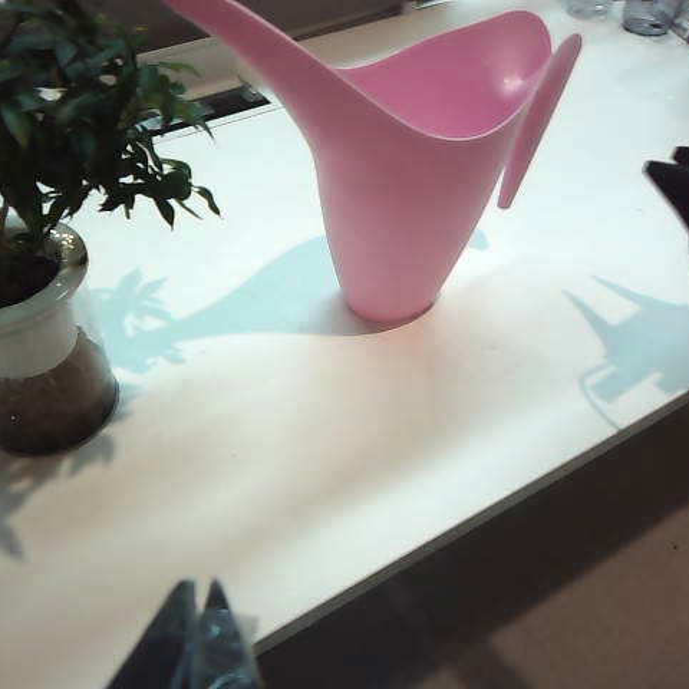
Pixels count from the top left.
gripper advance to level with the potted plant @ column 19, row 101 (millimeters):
278
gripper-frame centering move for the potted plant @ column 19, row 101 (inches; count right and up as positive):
[-4.5, 1.1]
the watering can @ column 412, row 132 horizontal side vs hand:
right
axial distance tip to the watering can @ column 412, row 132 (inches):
13.3
